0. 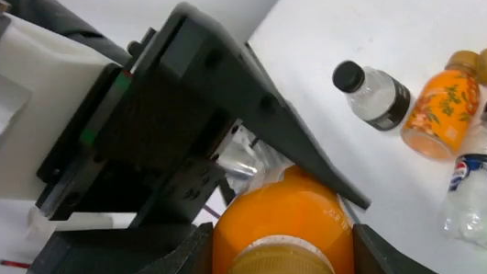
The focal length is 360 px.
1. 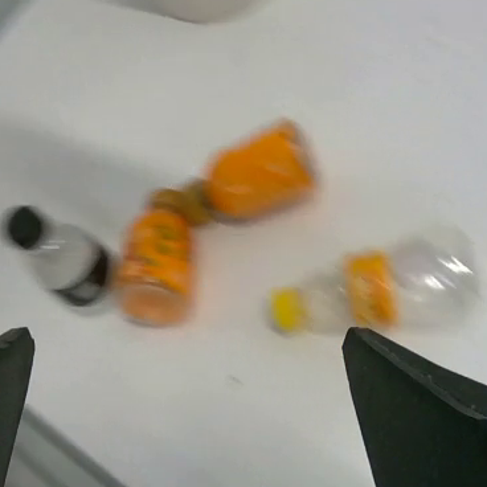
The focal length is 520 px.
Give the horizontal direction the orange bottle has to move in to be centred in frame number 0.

Left

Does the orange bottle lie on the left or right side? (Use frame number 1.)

Left

